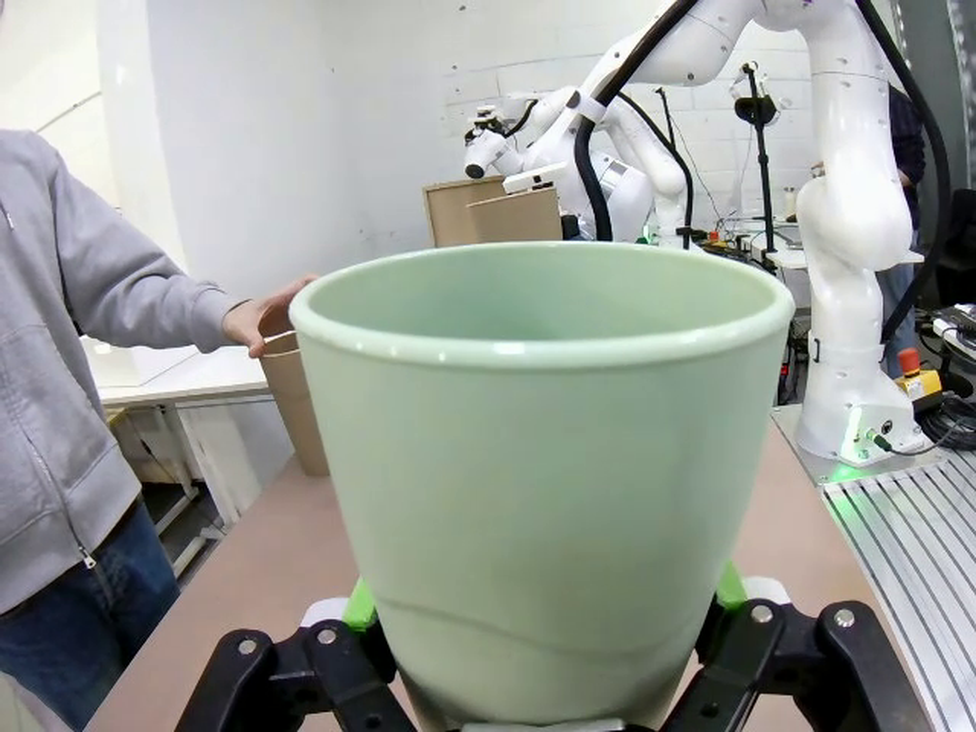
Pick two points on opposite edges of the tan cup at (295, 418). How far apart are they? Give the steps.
Actual size ≈ 17.2 cm
Endpoints: (275, 337), (310, 475)
Apparent size = √((310 − 275)² + (475 − 337)²) = 142 px
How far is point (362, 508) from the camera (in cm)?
8.1
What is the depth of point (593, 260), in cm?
12.2
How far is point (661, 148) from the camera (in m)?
1.584
